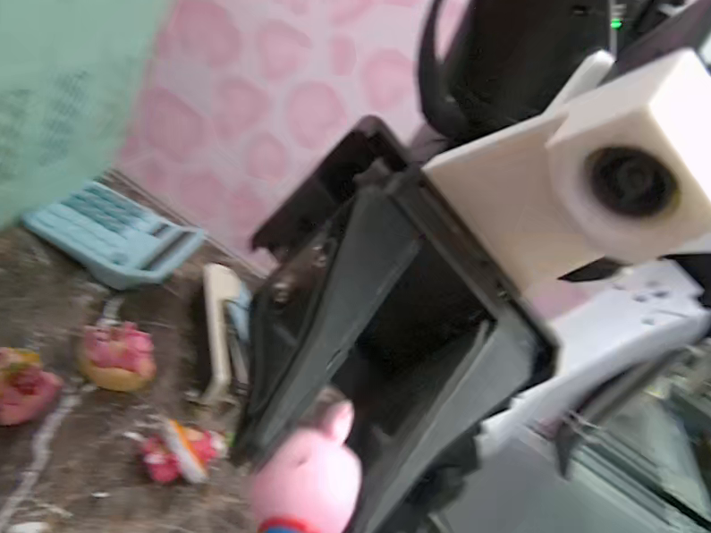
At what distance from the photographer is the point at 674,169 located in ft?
0.455

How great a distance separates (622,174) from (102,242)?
0.528 meters

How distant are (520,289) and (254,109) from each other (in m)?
0.605

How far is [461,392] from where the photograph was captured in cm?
17.2

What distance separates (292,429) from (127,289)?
0.485m

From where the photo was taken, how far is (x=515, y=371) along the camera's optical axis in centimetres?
18.4

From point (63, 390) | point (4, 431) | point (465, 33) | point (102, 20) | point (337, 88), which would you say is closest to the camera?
point (465, 33)

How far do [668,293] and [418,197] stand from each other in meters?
0.362

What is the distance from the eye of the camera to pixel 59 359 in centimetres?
48.0

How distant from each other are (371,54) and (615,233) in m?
0.586

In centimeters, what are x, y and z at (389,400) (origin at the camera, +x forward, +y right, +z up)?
(20.0, 1.1, -4.3)

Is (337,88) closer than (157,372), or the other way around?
(157,372)

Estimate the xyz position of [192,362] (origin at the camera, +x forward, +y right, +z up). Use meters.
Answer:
(0.561, -0.158, -0.088)

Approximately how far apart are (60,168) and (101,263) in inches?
4.07

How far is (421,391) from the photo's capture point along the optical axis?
0.185m

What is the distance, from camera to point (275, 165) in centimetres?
77.5

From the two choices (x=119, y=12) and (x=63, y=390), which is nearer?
(x=63, y=390)

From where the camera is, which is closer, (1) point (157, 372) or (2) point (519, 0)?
(2) point (519, 0)

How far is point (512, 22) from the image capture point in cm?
23.0

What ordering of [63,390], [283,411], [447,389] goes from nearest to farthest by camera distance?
[283,411] → [447,389] → [63,390]

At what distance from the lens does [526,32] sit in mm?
227

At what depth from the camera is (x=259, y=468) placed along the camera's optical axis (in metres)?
0.143

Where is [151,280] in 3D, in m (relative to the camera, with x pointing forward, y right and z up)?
(0.570, -0.198, -0.015)
